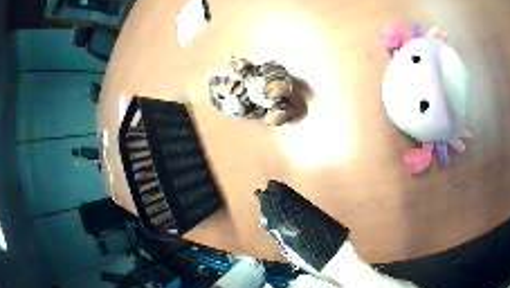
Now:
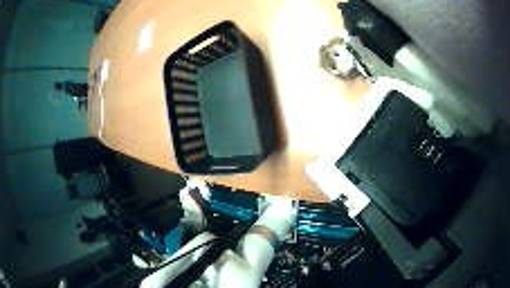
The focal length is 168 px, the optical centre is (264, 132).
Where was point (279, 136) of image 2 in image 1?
[218, 193]
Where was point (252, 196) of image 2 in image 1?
[222, 252]
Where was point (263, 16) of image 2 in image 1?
[183, 70]
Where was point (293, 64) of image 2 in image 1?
[210, 114]
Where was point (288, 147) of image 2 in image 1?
[228, 204]
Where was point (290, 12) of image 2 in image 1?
[200, 58]
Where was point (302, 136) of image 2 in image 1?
[235, 192]
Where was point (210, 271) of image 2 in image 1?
out of view
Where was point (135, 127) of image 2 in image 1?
hidden
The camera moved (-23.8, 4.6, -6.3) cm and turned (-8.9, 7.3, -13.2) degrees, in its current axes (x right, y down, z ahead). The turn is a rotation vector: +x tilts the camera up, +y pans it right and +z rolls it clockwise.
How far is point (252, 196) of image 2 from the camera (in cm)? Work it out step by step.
In image 1: (222, 252)
Lens distortion: too large to triangulate
Estimated depth ~ 57.1 cm
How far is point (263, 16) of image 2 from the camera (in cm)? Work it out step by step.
In image 1: (183, 70)
Lens distortion: too large to triangulate
Estimated depth ~ 45.0 cm
